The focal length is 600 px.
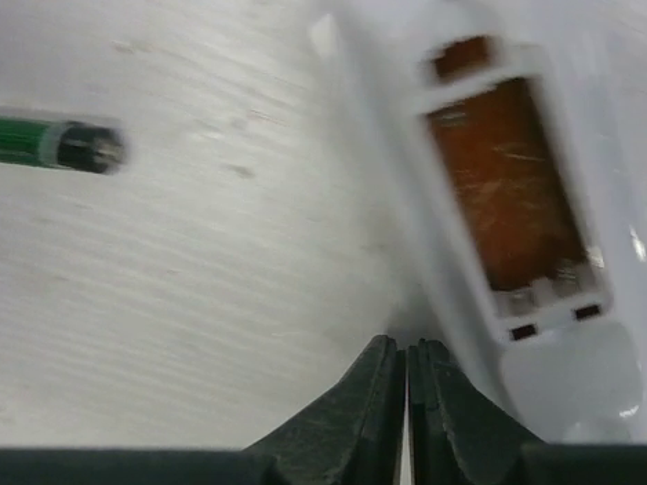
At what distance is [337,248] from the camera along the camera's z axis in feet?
0.471

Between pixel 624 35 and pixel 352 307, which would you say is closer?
pixel 624 35

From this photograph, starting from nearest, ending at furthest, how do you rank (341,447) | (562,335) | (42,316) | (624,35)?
(341,447), (624,35), (562,335), (42,316)

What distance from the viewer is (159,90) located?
0.136 meters

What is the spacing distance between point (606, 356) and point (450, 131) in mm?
66

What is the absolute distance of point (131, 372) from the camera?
0.170m

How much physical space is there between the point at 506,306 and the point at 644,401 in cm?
4.9

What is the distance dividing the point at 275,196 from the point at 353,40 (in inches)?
1.53

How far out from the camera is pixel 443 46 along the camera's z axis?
0.397ft

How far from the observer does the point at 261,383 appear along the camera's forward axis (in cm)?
16.4

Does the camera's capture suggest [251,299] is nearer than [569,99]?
No

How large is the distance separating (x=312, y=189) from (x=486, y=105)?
43 millimetres

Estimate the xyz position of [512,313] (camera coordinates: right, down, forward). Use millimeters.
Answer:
(44, 16, 134)

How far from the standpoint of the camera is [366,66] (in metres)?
0.126

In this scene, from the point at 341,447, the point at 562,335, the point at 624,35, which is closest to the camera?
the point at 341,447

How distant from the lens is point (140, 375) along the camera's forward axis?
16.9cm

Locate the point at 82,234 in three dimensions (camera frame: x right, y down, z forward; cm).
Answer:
(-5.7, -0.2, 15.5)

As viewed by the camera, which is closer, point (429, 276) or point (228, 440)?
point (429, 276)

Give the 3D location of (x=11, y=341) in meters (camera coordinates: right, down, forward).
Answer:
(-0.082, 0.027, 0.172)

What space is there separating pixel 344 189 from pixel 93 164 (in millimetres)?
54

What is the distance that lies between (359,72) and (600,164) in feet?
0.182

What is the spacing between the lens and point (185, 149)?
14.1 cm

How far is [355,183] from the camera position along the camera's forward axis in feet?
0.447
